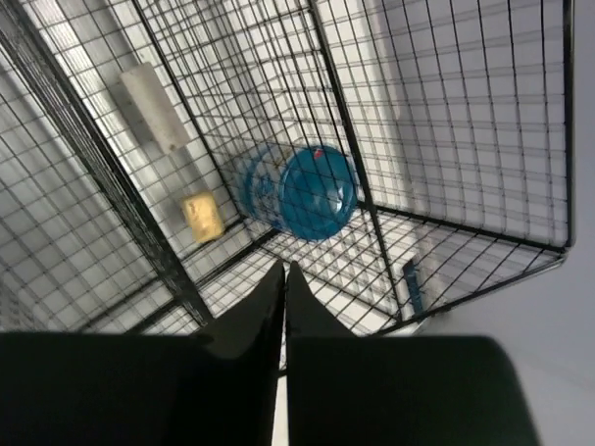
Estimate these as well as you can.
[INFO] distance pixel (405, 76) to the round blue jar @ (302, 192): 25.3 centimeters
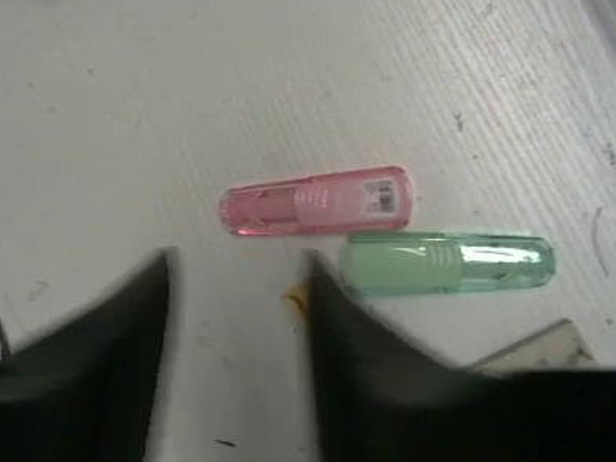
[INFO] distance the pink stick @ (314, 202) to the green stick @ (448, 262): 6.1 centimeters
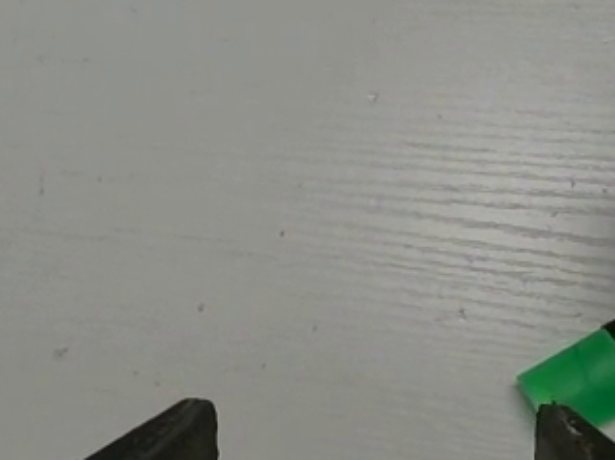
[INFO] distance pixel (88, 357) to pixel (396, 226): 11.9 centimeters
